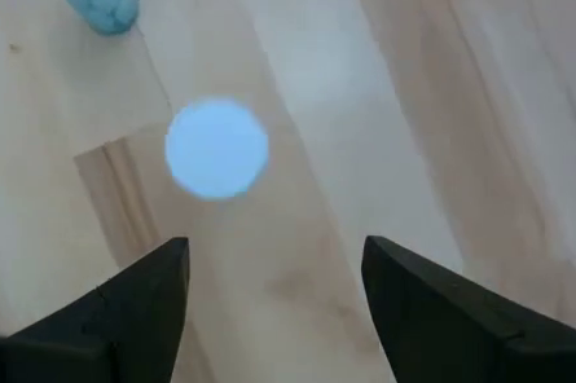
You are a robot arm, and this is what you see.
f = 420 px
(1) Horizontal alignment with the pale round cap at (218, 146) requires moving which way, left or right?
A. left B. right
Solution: A.
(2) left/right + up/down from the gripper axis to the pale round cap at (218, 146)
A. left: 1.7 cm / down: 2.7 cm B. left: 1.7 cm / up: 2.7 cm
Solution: B.
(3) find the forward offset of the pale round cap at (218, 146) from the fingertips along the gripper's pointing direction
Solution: 0.9 cm.
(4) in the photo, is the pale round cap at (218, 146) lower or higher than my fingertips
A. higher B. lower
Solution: A.
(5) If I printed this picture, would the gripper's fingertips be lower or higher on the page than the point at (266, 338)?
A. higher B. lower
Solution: A.
